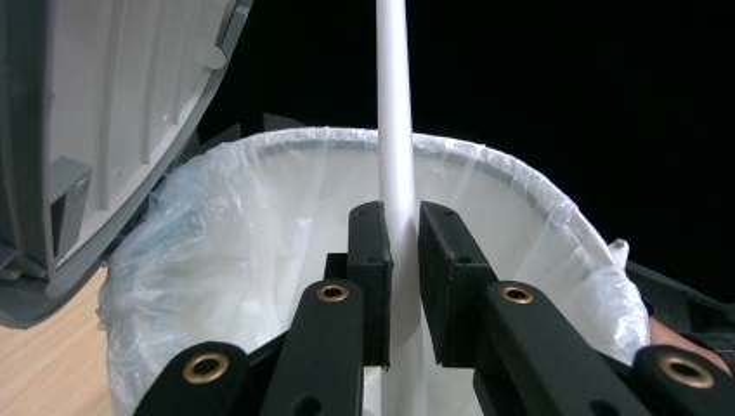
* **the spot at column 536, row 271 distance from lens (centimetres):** 21.1
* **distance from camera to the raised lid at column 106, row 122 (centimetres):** 11.2
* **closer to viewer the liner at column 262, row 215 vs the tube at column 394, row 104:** tube
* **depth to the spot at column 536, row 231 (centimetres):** 21.4
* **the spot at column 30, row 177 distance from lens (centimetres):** 6.2
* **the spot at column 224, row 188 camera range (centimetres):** 18.7
